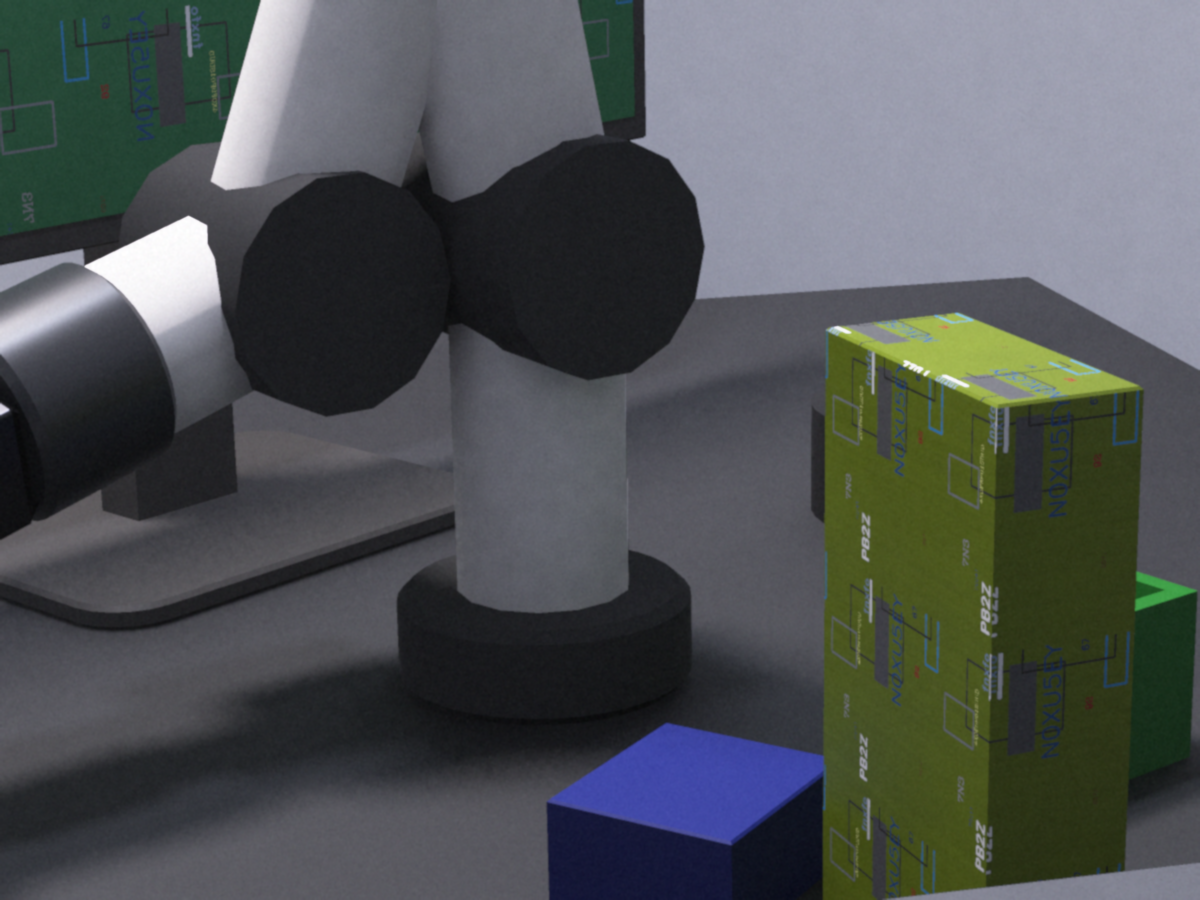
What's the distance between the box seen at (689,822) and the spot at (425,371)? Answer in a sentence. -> The spot at (425,371) lies at a distance from the box seen at (689,822) of about 68 centimetres.
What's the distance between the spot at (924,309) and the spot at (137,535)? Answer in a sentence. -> The spot at (137,535) lies at a distance from the spot at (924,309) of about 58 centimetres.
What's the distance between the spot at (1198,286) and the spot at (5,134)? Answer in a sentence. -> The spot at (5,134) lies at a distance from the spot at (1198,286) of about 344 centimetres.
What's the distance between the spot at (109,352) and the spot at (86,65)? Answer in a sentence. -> The spot at (86,65) lies at a distance from the spot at (109,352) of about 26 centimetres.
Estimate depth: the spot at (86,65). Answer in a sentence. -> In camera coordinates, the spot at (86,65) has a depth of 104 centimetres.
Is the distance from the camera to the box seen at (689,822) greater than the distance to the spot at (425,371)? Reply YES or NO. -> NO
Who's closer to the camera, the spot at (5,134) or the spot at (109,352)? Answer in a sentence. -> Of the two, the spot at (5,134) and the spot at (109,352), the one nearest the camera is the spot at (109,352).
